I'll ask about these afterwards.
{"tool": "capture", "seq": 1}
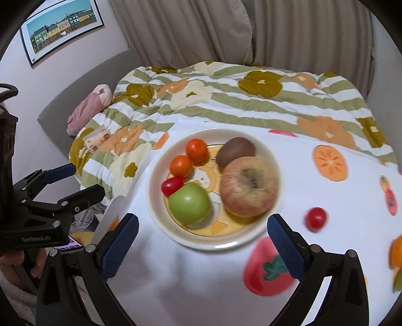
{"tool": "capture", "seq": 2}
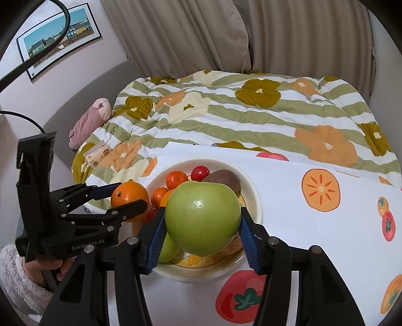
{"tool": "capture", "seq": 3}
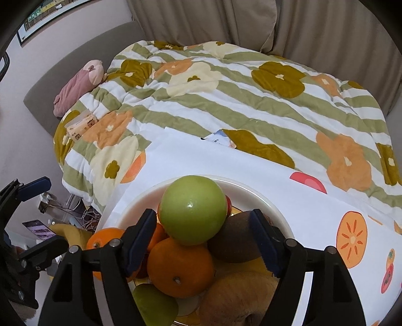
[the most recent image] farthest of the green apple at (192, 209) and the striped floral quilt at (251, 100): striped floral quilt
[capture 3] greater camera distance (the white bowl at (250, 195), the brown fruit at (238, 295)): white bowl
